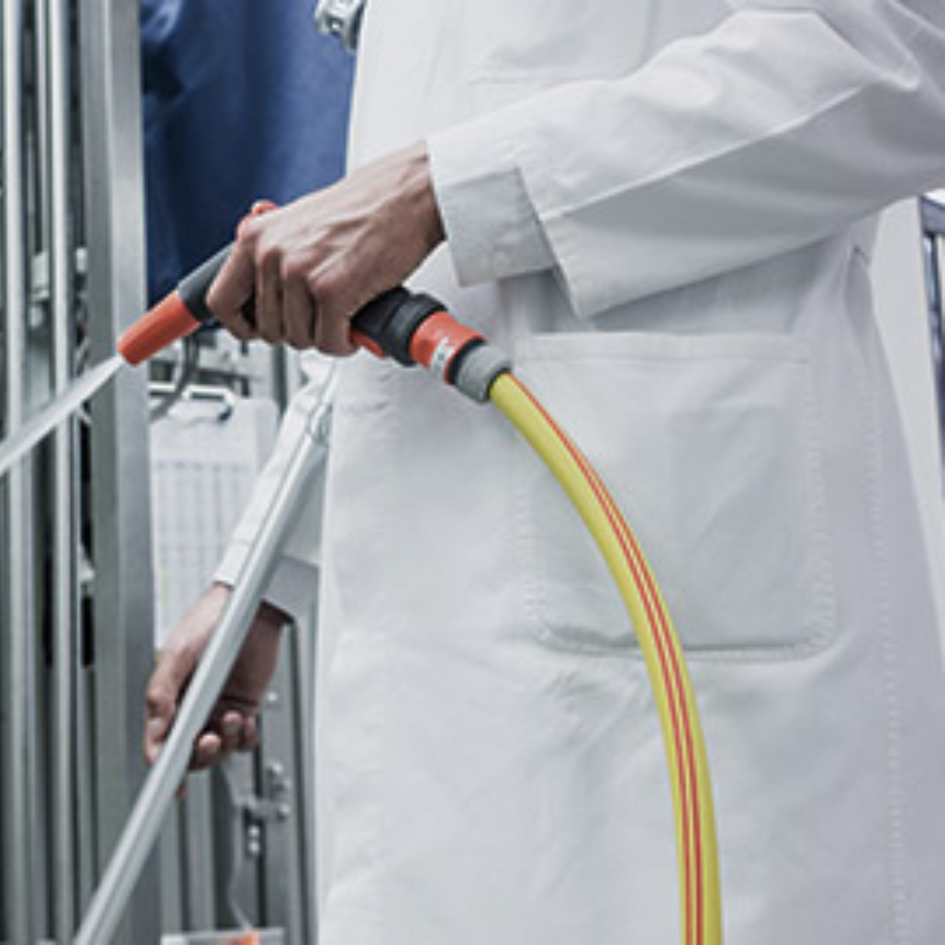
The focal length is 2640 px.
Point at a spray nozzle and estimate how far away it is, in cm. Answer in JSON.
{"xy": [369, 330], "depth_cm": 143.9}
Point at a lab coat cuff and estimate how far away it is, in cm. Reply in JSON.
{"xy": [488, 204], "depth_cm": 141.5}
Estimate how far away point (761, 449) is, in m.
1.397
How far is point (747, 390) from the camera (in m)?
1.401
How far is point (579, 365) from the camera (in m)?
1.423
